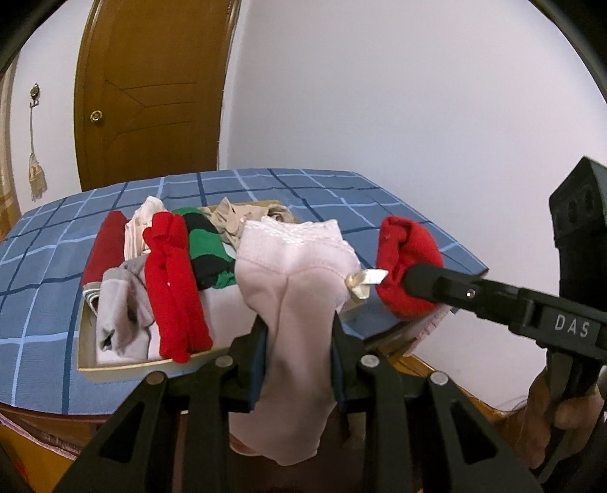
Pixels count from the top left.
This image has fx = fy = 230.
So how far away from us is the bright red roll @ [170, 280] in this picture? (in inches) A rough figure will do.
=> 7 in
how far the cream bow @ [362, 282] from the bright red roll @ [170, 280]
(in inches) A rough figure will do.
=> 6 in
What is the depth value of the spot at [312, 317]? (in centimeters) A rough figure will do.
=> 10 cm
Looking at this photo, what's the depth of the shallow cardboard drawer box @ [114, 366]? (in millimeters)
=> 132 mm
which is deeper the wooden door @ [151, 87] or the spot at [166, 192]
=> the wooden door @ [151, 87]
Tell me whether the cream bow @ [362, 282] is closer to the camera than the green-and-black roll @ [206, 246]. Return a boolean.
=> true
